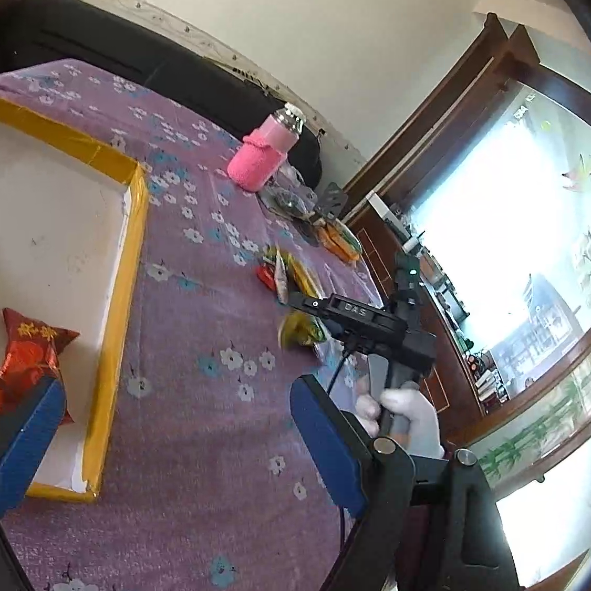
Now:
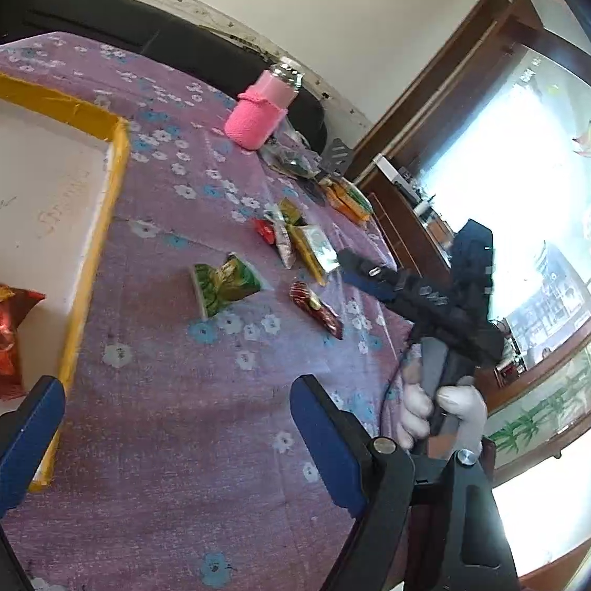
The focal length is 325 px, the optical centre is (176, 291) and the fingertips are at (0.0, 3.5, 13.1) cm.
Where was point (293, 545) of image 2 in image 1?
[286, 553]
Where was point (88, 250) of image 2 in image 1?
[113, 292]
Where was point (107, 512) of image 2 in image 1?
[134, 521]
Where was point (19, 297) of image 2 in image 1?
[60, 336]
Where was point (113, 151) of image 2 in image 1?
[132, 195]
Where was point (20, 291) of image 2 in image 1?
[61, 330]
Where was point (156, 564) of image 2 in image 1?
[174, 565]
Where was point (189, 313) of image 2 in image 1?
[198, 350]
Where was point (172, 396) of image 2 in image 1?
[184, 423]
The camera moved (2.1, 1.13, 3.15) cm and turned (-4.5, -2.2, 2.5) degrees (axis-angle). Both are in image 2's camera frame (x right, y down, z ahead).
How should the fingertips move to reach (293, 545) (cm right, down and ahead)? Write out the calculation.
In image 1: (286, 553)
Lens distortion: too large to triangulate
Estimated depth ~ 16.0 cm
Right of the camera ~ 8.0 cm
Down from the camera ~ 17.4 cm
Offset = (right, down, depth) - fingertips = (8.0, 17.4, 16.0) - (0.0, 3.5, 13.1) = (8.0, 13.9, 2.9) cm
Is that point where the fingertips would close? no
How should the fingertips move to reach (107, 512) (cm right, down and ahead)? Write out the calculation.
In image 1: (134, 521)
Lens distortion: too large to triangulate
Estimated depth ~ 13.1 cm
Right of the camera ~ -3.4 cm
Down from the camera ~ 11.0 cm
Offset = (right, down, depth) - fingertips = (-3.4, 11.0, 13.1) - (0.0, 3.5, 13.1) = (-3.4, 7.5, 0.0) cm
Is that point where the fingertips would close? no
